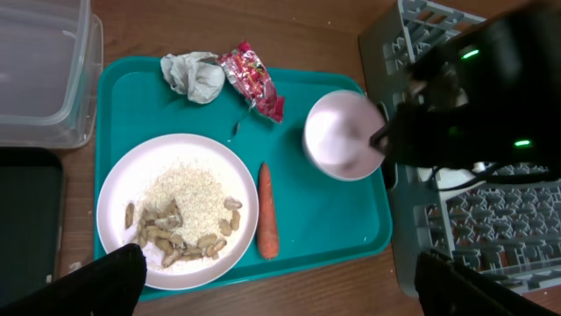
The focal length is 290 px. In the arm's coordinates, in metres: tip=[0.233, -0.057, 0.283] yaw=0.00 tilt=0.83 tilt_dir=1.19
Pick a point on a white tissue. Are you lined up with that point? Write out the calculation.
White tissue: at (194, 77)
Spot straight below the gripper: (193, 249)
Gap right in the picture ~ -0.024 m
Gap up in the picture ~ 0.206 m
Picture right, in the arm's axes = (cos(yaw), sin(yaw)) = (cos(0.00), sin(0.00)) = (1.000, 0.000)
Picture up, in the arm's axes = (-sin(yaw), cos(yaw)) = (0.000, 1.000)
Move = gap right * picture right + gap up * picture up = -0.024 * (1.000, 0.000) + 0.206 * (0.000, 1.000) = (-0.024, 0.206) m
Goal = tip + move = (0.233, -0.057) + (-0.024, 0.206) = (0.209, 0.149) m
Distance to move = sqrt((-0.024)**2 + 0.206**2) = 0.207 m
Lined up (within 0.02 m)? 0.207 >= 0.02, so no
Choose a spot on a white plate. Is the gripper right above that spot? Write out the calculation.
White plate: at (170, 149)
Spot straight below the gripper: (193, 249)
Gap right in the picture ~ -0.041 m
Gap up in the picture ~ 0.121 m
Picture right, in the arm's axes = (cos(yaw), sin(yaw)) = (cos(0.00), sin(0.00)) = (1.000, 0.000)
Picture up, in the arm's axes = (-sin(yaw), cos(yaw)) = (0.000, 1.000)
Move = gap right * picture right + gap up * picture up = -0.041 * (1.000, 0.000) + 0.121 * (0.000, 1.000) = (-0.041, 0.121) m
Goal = tip + move = (0.233, -0.057) + (-0.041, 0.121) = (0.192, 0.064) m
Distance to move = sqrt((-0.041)**2 + 0.121**2) = 0.128 m
Lined up (within 0.02 m)? 0.128 >= 0.02, so no
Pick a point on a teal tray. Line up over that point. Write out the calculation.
Teal tray: at (334, 218)
Spot straight below the gripper: (193, 249)
Gap right in the picture ~ 0.206 m
Gap up in the picture ~ 0.046 m
Picture right, in the arm's axes = (cos(yaw), sin(yaw)) = (cos(0.00), sin(0.00)) = (1.000, 0.000)
Picture up, in the arm's axes = (-sin(yaw), cos(yaw)) = (0.000, 1.000)
Move = gap right * picture right + gap up * picture up = 0.206 * (1.000, 0.000) + 0.046 * (0.000, 1.000) = (0.206, 0.046) m
Goal = tip + move = (0.233, -0.057) + (0.206, 0.046) = (0.439, -0.011) m
Distance to move = sqrt(0.206**2 + 0.046**2) = 0.211 m
Lined up to begin with (within 0.02 m)? 0.211 >= 0.02, so no
